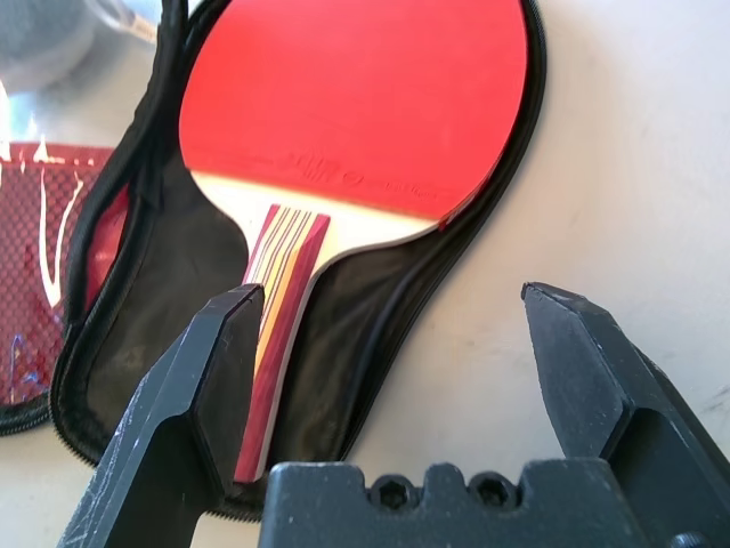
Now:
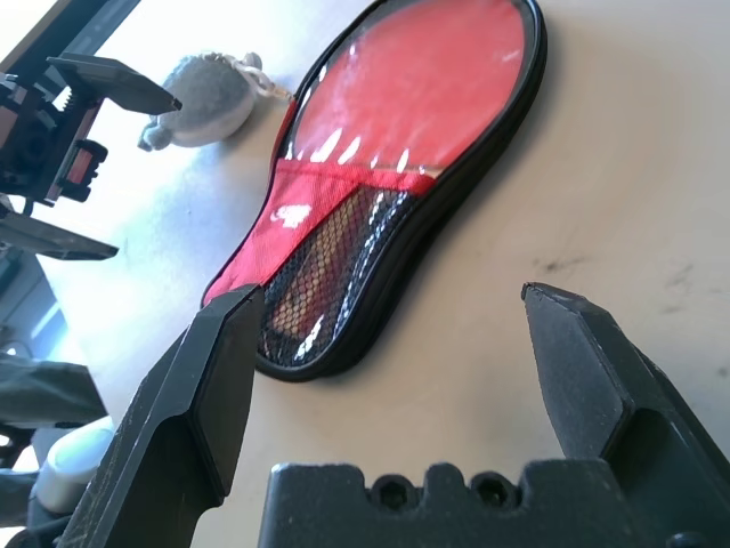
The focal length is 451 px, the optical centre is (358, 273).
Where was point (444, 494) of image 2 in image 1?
on the gripper
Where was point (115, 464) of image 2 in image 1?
on the gripper
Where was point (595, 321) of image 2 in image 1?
on the gripper
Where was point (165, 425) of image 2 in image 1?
on the gripper
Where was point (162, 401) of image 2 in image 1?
on the gripper
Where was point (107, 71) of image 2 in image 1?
out of view
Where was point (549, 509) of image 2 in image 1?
on the gripper
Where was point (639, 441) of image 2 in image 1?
on the gripper
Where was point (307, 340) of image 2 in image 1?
hidden
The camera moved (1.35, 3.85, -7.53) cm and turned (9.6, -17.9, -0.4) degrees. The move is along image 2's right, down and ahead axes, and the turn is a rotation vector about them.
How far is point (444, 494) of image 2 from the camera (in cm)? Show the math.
Same point in image 1: it moves with the camera, so can't triangulate
Depth ≈ 6.3 cm
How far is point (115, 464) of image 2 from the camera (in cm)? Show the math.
Same point in image 1: it moves with the camera, so can't triangulate
Depth ≈ 6.8 cm
